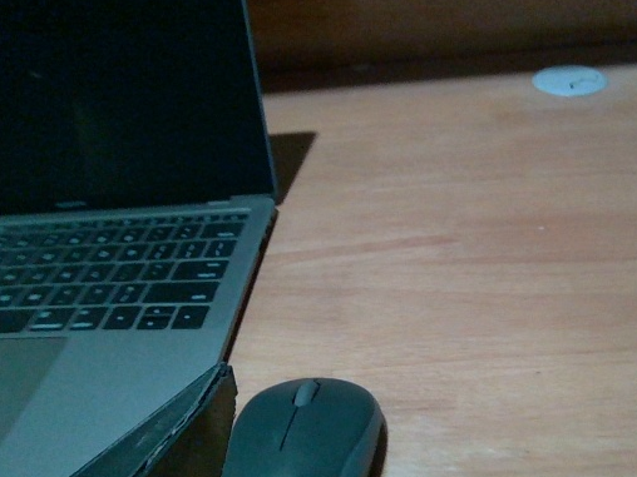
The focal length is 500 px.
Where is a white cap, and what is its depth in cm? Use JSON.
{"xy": [569, 82], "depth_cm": 48.7}
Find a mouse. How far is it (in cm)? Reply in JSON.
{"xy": [292, 476], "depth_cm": 16.5}
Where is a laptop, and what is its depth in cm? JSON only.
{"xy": [105, 215], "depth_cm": 35.8}
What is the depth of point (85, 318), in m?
0.28
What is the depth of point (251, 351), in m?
0.26
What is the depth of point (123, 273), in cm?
30.4
